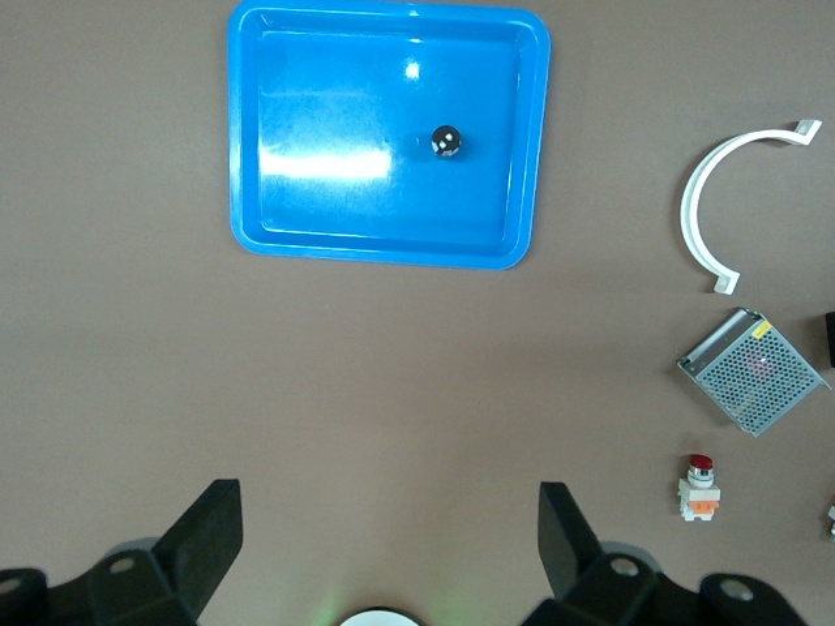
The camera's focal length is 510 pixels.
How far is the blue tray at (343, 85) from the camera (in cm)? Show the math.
Actual size: about 33.2 cm
Opposite edges: (230, 122), (540, 141)
Size in pixels = sqrt((540 - 230)^2 + (141 - 122)^2) = 311 px
Distance = focal length * actual size / size in pixels = 510 * 33.2 / 311 = 54.4 cm
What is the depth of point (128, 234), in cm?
59.1
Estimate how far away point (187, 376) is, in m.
0.629
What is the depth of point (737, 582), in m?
0.097
